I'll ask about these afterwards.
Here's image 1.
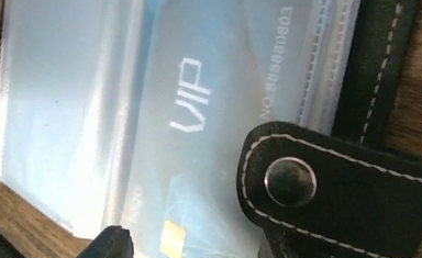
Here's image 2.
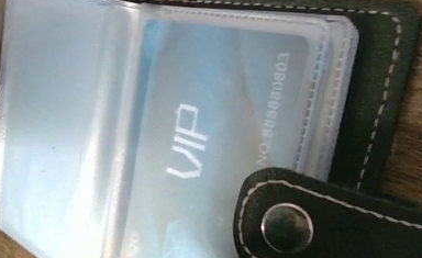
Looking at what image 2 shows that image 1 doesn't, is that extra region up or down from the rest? Up
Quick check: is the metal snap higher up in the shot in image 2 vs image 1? No
